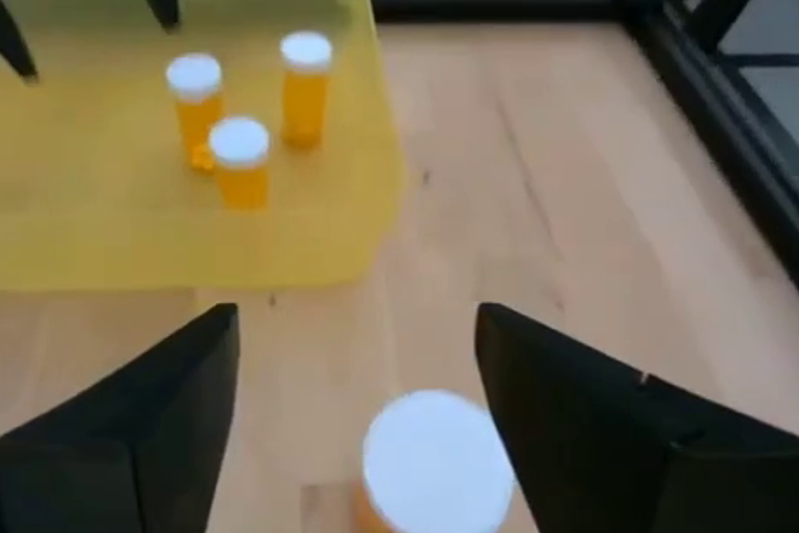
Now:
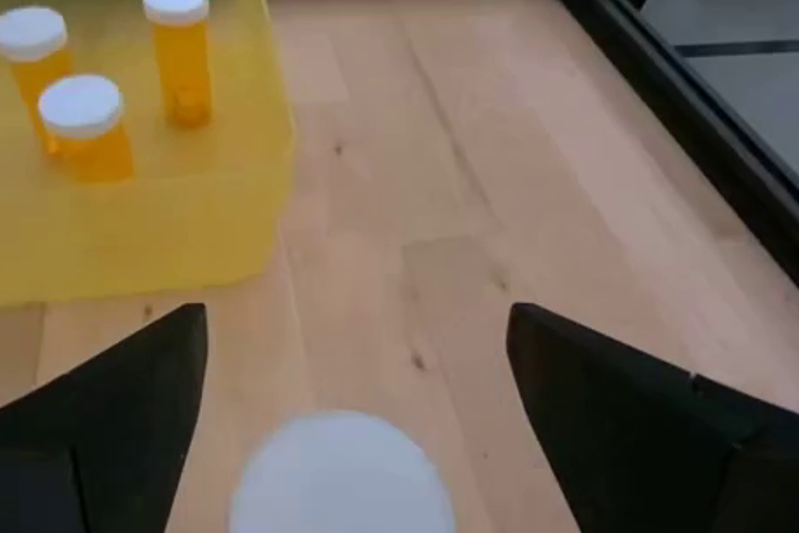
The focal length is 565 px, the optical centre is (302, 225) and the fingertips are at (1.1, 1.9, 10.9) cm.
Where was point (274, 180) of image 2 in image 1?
[387, 215]
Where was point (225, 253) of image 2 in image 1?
[336, 263]
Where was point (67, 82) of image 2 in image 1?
[224, 125]
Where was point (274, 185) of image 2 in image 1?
[386, 219]
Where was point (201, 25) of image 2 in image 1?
[325, 75]
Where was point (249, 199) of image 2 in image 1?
[365, 227]
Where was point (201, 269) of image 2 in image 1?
[312, 272]
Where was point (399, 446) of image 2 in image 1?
[478, 423]
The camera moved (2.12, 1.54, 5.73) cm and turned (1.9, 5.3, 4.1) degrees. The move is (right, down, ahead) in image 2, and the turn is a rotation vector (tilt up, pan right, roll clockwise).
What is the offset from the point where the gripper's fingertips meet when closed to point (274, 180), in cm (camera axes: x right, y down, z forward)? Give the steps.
In image 1: (387, 215)
Lens distortion: small
Without the rotation = (387, 215) rotated by (-1.9, -5.3, -4.1) degrees = (334, 230)
Disparity in x = 334 - 274 = 60 px
Pixels from centre = 334 - 302 = 32 px
Depth = (focal length * move right - pixels from centre * move ahead) / disparity = (565 * 2.12 - 32 * 5.73) / 60 = (1197.8 - 183.36) / 60 = 1014.44 / 60 = 16.9 cm
Right of the camera = (x - centre x) * depth / focal length = (274 - 302) * 16.9 / 565 = -0.8 cm
Down from the camera = (y - centre y) * depth / focal length = (180 - 225) * 16.9 / 565 = -1.3 cm
Offset = (right, down, depth) - fingertips = (-0.8, -1.3, 16.9) - (1.1, 1.9, 10.9) = (-1.9, -3.2, 6.0) cm
Between the fingers? no
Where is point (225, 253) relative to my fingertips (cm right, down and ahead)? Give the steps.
In image 1: (336, 263)
Lens distortion: small
Without the rotation = (336, 263) rotated by (-1.9, -5.3, -4.1) degrees = (287, 281)
Disparity in x = 287 - 225 = 62 px
Pixels from centre = 287 - 302 = -15 px
Depth = (focal length * move right - pixels from centre * move ahead) / disparity = (565 * 2.12 - (-15) * 5.73) / 62 = (1197.8 - (-85.95)) / 62 = 1283.75 / 62 = 20.7 cm
Right of the camera = (x - centre x) * depth / focal length = (225 - 302) * 20.7 / 565 = -2.8 cm
Down from the camera = (y - centre y) * depth / focal length = (253 - 225) * 20.7 / 565 = 1.0 cm
Offset = (right, down, depth) - fingertips = (-2.8, 1.0, 20.7) - (1.1, 1.9, 10.9) = (-3.9, -0.9, 9.8) cm
Between the fingers? no
